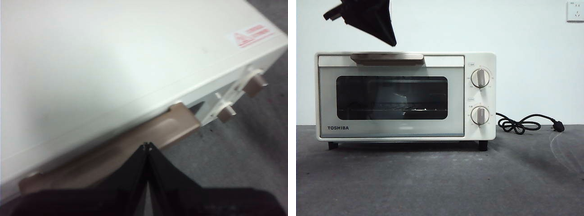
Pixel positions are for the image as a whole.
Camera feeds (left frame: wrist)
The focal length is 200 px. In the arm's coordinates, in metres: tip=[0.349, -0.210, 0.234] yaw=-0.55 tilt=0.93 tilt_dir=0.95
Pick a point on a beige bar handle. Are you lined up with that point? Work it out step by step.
Beige bar handle: at (134, 144)
Where the gripper would land if lowered vertically: (146, 164)
Error right in the picture ≈ -0.008 m
Error up in the picture ≈ 0.019 m
Picture right, in the arm's axes = (cos(yaw), sin(yaw)) = (cos(-0.55), sin(-0.55)) = (0.853, -0.523)
Picture up, in the arm's axes = (-sin(yaw), cos(yaw)) = (0.523, 0.853)
Move = error right × picture right + error up × picture up = -0.008 × (0.853, -0.523) + 0.019 × (0.523, 0.853) = (0.003, 0.020) m
Goal = tip + move = (0.349, -0.210) + (0.003, 0.020) = (0.352, -0.190) m
Distance to move = √(0.003² + 0.020²) = 0.02022 m
Lined up (within 0.02 m)? 0.02022 ≥ 0.02, so no
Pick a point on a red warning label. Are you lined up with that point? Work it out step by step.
Red warning label: at (250, 35)
Where the gripper would land if lowered vertically: (146, 164)
Error right in the picture ≈ 0.104 m
Error up in the picture ≈ 0.132 m
Picture right, in the arm's axes = (cos(yaw), sin(yaw)) = (cos(-0.55), sin(-0.55)) = (0.853, -0.523)
Picture up, in the arm's axes = (-sin(yaw), cos(yaw)) = (0.523, 0.853)
Move = error right × picture right + error up × picture up = 0.104 × (0.853, -0.523) + 0.132 × (0.523, 0.853) = (0.158, 0.058) m
Goal = tip + move = (0.349, -0.210) + (0.158, 0.058) = (0.507, -0.152) m
Distance to move = √(0.158² + 0.058²) = 0.168 m
Lined up (within 0.02 m)? 0.168 ≥ 0.02, so no
